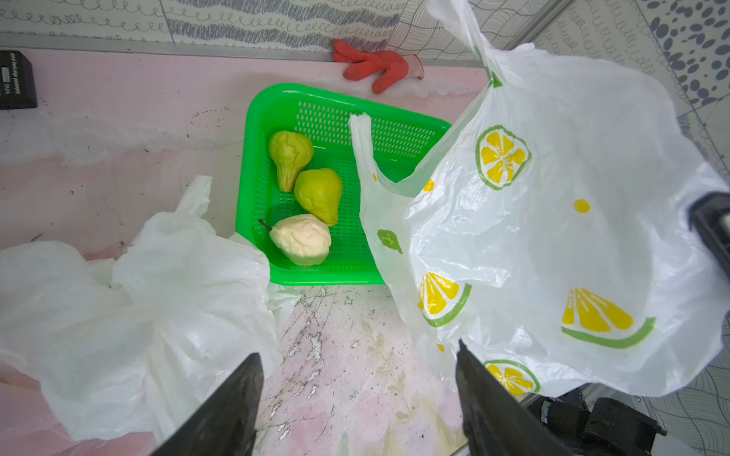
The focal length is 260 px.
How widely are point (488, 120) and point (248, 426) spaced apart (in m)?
0.234

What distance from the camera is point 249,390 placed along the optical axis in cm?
8.5

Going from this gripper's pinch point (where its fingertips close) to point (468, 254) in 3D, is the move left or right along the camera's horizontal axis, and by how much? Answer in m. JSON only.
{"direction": "right", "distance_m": 0.096}

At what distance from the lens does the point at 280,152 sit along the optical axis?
1.212 ft

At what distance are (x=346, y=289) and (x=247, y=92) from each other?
1.173 ft

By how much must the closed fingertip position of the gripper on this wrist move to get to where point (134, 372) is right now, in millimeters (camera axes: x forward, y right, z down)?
(39, -119, 24)

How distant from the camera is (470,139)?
20.9 centimetres

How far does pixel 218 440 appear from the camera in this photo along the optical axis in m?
0.068

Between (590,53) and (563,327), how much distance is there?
667mm

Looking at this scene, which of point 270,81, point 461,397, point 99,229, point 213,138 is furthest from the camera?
point 270,81

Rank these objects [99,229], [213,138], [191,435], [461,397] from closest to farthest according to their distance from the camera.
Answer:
[191,435], [461,397], [99,229], [213,138]

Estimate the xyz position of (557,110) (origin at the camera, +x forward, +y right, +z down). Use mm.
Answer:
(209, 162, -85)

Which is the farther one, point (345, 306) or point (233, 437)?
point (345, 306)

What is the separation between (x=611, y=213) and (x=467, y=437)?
8.02 inches

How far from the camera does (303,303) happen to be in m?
0.391

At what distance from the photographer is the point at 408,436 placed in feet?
1.297

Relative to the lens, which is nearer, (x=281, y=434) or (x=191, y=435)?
(x=191, y=435)

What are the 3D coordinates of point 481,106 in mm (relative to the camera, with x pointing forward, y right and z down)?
(202, 96, -85)

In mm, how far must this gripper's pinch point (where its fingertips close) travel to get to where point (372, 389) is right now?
356

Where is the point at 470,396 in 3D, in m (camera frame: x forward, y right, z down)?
(0.084, 0.036, 0.054)

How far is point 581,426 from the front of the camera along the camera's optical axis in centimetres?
38.9

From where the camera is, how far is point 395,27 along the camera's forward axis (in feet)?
1.753

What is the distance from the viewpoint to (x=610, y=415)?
15.07 inches

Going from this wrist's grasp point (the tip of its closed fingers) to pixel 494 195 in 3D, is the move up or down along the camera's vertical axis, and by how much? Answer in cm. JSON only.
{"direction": "up", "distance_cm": 7.1}

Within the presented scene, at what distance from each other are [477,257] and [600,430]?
383 millimetres

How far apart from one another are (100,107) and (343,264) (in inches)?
16.06

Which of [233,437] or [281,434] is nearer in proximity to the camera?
[233,437]
